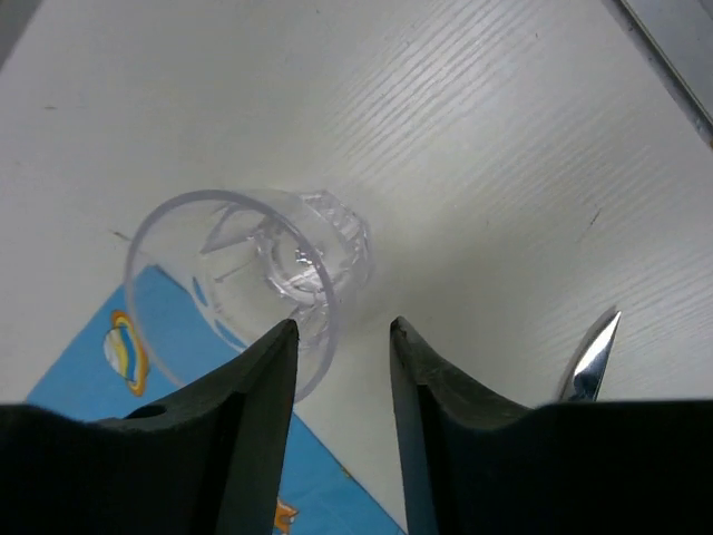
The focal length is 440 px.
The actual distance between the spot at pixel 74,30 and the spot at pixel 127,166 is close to 76mm.
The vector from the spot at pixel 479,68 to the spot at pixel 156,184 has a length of 182mm.
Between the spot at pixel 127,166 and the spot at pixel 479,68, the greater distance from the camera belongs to the spot at pixel 127,166.
